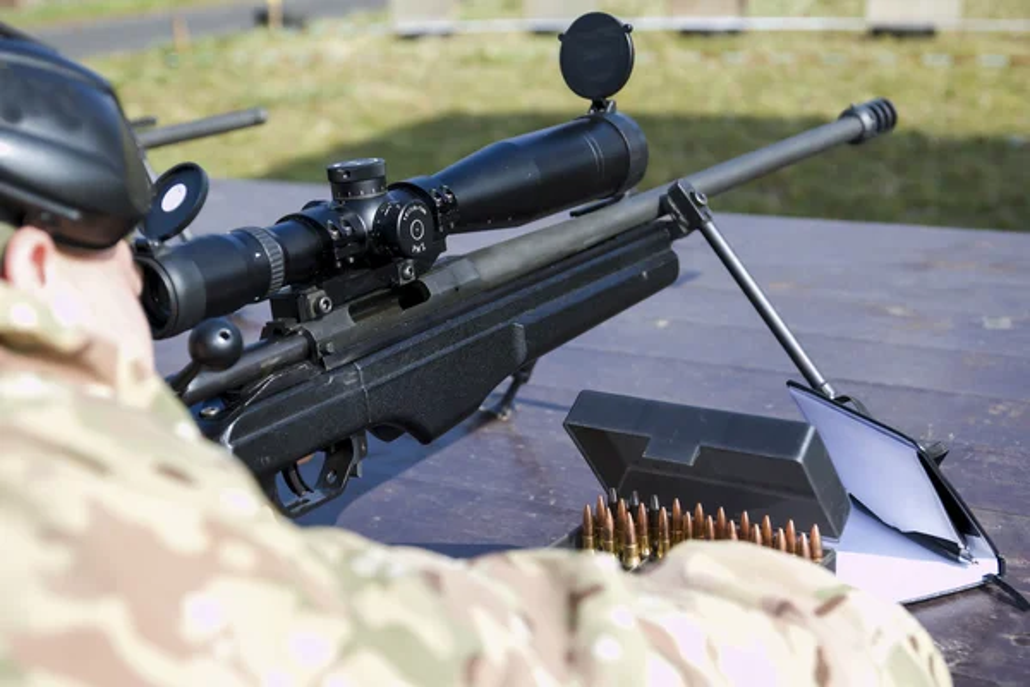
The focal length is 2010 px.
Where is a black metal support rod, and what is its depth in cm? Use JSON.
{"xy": [766, 310], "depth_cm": 151.1}
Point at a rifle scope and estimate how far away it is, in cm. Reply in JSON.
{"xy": [390, 220], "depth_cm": 127.6}
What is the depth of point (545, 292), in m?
1.437
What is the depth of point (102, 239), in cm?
95.9
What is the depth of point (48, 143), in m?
0.940
